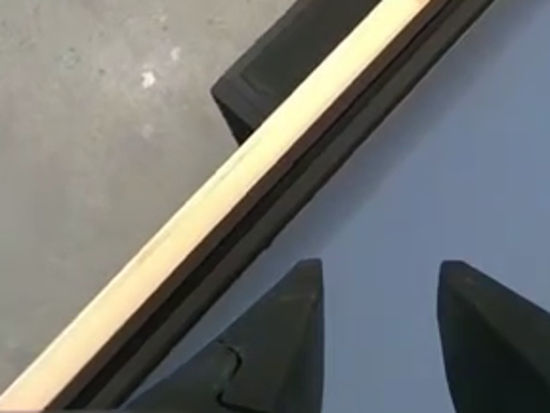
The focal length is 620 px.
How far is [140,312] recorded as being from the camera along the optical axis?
10.87 inches

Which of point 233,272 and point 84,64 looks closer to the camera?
point 233,272

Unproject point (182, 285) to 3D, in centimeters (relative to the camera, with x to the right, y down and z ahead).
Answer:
(-4.0, 3.5, 28.2)

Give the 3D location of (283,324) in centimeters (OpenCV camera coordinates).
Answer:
(0.1, 1.5, 7.9)

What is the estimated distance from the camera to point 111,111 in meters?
1.287

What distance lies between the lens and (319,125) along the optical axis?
0.286 m

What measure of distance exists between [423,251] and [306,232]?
0.055 meters

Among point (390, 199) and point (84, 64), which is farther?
point (84, 64)

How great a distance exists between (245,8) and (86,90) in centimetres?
37.0

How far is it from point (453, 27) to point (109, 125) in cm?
107.5

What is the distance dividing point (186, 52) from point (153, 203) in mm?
323

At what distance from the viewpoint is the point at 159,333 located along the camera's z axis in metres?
0.282

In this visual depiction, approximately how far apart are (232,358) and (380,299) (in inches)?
8.60

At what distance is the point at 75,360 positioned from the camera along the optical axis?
275mm

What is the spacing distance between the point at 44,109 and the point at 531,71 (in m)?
1.188

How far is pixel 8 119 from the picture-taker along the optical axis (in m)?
1.318

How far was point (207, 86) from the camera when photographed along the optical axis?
1266 millimetres

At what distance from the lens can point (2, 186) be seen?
1287mm

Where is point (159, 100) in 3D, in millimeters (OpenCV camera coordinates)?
(-232, -217, 1276)

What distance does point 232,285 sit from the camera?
29.0 centimetres

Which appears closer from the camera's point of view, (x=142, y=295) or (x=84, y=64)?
(x=142, y=295)
